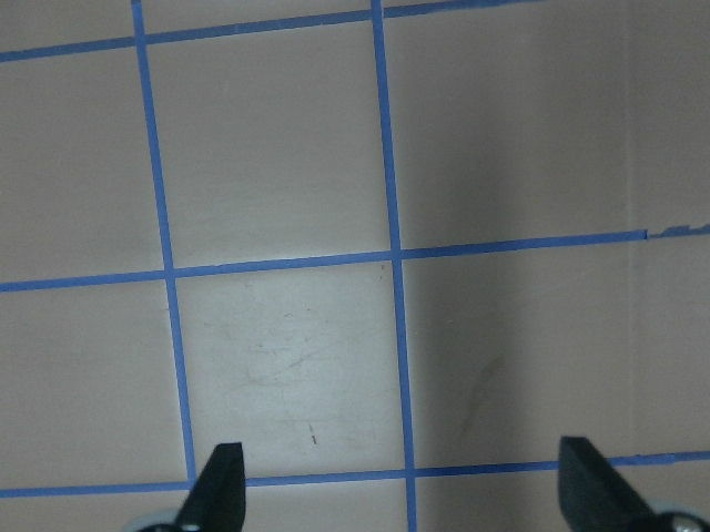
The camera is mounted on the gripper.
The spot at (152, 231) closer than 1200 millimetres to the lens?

Yep

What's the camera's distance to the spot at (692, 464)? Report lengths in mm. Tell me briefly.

The spot at (692, 464) sits 544 millimetres from the camera.

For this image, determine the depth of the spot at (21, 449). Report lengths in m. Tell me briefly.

The spot at (21, 449) lies at roughly 0.570 metres from the camera.

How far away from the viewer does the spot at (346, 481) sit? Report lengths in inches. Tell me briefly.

The depth of the spot at (346, 481) is 22.1 inches.

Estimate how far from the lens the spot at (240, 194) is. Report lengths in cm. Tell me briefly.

From the viewpoint of this photo, the spot at (240, 194) is 52.9 centimetres away.

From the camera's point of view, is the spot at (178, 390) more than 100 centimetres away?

Nope

